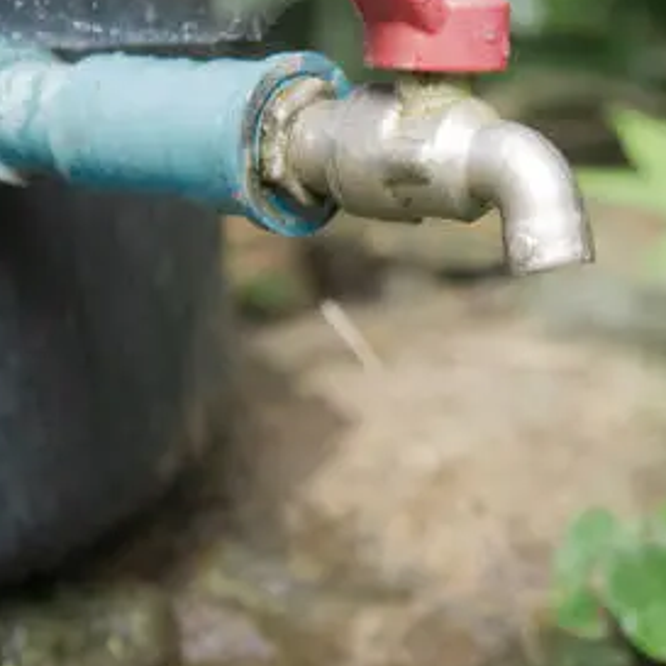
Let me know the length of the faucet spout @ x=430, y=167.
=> Roughly 7.1 centimetres.
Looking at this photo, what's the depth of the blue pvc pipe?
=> 51.1 centimetres.
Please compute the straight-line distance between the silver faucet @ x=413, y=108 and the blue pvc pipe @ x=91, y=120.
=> Roughly 7.2 centimetres in a straight line.
